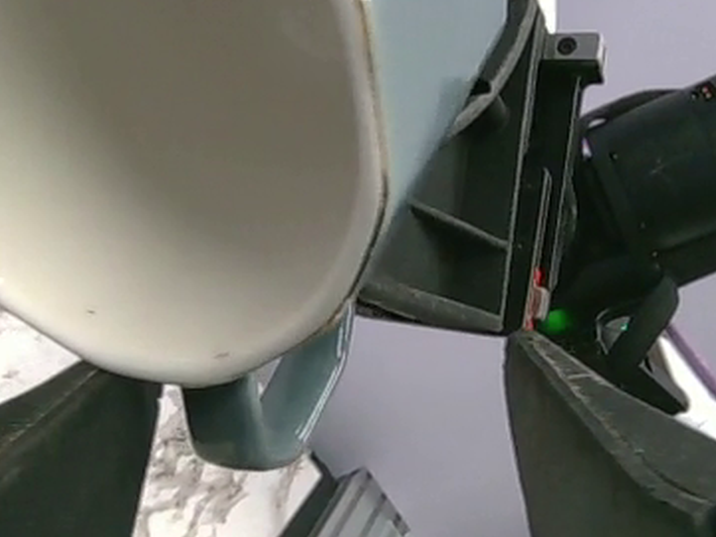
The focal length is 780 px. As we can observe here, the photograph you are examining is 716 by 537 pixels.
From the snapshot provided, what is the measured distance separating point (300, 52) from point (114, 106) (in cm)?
3.1

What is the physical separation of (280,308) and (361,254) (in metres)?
0.014

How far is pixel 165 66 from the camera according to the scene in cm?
10.0

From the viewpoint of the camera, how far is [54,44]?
3.99 inches

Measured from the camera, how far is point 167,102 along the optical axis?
0.334ft

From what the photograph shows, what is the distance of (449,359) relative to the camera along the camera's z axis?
0.808 m

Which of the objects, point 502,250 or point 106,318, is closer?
point 106,318

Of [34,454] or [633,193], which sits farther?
[633,193]

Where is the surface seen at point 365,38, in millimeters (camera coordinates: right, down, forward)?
(1, -23, 79)

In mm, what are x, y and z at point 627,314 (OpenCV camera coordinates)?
(110, 18, 316)

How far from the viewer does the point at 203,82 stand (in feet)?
0.324

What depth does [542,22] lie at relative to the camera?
230 mm

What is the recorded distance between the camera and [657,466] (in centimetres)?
8.2

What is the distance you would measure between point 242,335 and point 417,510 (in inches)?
32.60

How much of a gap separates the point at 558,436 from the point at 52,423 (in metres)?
0.067

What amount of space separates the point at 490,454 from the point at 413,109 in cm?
77.9

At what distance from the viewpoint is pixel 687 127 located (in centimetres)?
28.0

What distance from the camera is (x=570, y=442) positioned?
0.335 ft

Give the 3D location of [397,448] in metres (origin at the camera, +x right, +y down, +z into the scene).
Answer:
(0.044, 0.199, 0.863)

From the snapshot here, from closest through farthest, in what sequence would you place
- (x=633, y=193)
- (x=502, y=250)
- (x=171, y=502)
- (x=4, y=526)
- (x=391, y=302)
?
(x=4, y=526)
(x=391, y=302)
(x=502, y=250)
(x=633, y=193)
(x=171, y=502)

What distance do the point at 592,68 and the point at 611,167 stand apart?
65 millimetres

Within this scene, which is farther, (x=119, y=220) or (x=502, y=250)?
(x=502, y=250)

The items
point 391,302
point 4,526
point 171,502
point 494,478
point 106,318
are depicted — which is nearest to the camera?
point 4,526
